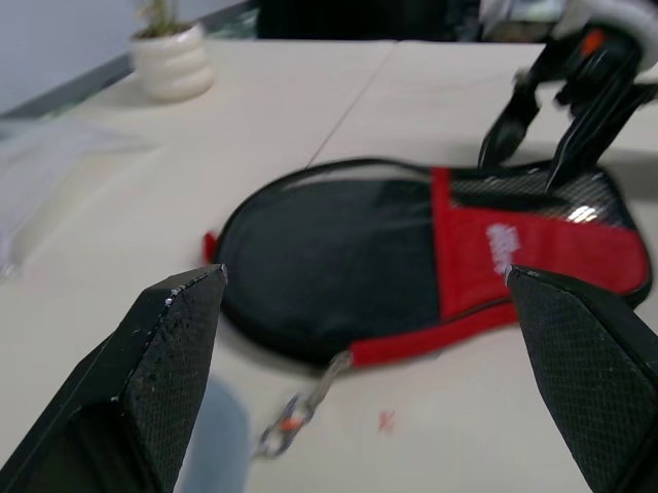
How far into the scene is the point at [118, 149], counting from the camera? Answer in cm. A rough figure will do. In camera coordinates, the point at [118, 149] has a depth of 45 cm.
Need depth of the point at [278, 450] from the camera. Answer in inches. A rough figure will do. The z-distance from the camera to the point at [278, 450] is 8 in.
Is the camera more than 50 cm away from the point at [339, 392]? No.
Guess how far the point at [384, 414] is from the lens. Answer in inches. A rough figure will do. Seen from the camera, the point at [384, 414] lies at a depth of 8 in.
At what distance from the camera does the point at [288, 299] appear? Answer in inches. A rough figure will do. The camera is separated from the point at [288, 299] by 10 in.
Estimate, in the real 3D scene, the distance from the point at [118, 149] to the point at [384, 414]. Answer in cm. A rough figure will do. distance from the point at [118, 149] to the point at [384, 414] is roughly 40 cm
